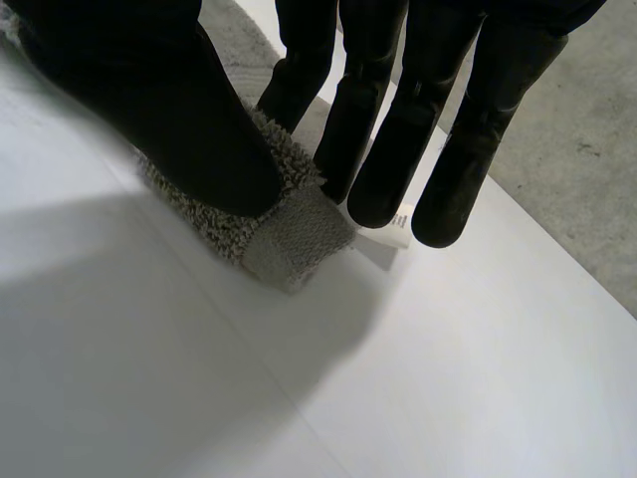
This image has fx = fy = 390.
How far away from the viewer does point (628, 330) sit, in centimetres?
It's roughly 42.4 cm from the lens.
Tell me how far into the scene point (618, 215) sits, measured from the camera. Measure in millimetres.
Depth: 502 mm.
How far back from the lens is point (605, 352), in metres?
Somewhere near 0.310 m.
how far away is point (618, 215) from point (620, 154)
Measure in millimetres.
78 mm or so.
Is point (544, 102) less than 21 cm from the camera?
no
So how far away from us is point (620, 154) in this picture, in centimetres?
Estimated at 48.6 cm.
